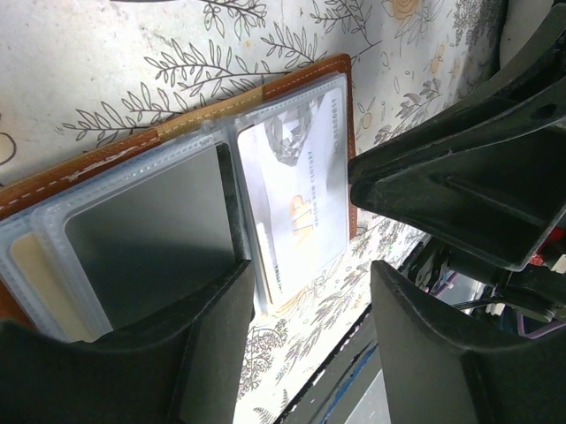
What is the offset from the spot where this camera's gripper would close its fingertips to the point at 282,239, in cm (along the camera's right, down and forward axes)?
(-1.2, -0.9, 1.1)

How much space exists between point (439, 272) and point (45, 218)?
0.382m

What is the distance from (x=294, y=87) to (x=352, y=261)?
0.140 metres

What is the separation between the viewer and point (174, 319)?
0.087 m

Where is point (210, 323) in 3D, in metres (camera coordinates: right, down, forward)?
(-0.016, 0.025, 0.088)

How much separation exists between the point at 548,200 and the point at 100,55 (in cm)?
16.2

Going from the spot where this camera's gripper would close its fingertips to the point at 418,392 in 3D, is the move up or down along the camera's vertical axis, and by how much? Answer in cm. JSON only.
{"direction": "down", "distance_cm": 1.7}

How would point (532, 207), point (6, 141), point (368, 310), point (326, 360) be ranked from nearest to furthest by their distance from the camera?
1. point (6, 141)
2. point (532, 207)
3. point (326, 360)
4. point (368, 310)

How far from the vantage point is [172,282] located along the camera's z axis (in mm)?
127

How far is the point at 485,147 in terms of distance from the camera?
144mm

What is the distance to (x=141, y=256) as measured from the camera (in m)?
0.115

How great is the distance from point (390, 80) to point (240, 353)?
171 millimetres

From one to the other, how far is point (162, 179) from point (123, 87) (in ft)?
0.086

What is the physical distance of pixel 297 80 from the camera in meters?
0.151

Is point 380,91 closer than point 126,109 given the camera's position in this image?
No

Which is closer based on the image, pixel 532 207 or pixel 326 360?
pixel 532 207

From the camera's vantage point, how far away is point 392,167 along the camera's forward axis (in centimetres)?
15.4

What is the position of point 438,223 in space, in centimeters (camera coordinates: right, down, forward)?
(6.9, 0.5, 16.2)

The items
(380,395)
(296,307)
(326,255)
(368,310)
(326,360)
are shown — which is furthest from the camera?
(380,395)

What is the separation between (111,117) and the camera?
0.349 ft

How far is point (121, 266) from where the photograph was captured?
11.1 cm

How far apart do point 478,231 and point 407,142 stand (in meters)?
0.051

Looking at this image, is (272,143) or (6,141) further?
(272,143)

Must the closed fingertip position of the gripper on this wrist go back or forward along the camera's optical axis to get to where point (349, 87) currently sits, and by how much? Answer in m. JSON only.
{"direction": "forward", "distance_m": 0.035}

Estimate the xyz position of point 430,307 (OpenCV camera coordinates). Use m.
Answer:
(0.036, 0.024, 0.090)

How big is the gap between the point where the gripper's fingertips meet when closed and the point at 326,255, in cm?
4.7

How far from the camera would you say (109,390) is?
5.2 cm
